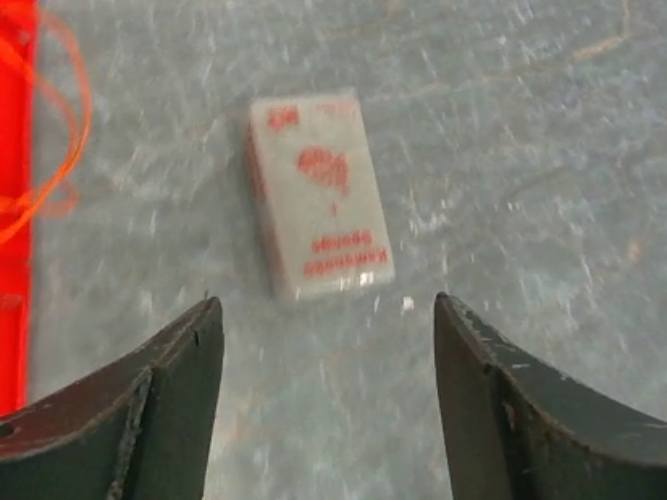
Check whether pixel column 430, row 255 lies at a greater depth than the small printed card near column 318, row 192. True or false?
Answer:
True
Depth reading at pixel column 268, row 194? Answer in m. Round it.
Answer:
0.34 m
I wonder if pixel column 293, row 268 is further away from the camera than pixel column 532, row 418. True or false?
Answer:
True
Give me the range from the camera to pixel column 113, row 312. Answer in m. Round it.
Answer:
0.32 m
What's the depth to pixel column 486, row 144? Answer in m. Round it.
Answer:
0.46 m
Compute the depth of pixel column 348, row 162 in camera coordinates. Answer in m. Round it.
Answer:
0.36 m
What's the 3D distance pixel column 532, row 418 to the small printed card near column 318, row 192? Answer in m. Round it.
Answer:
0.28 m
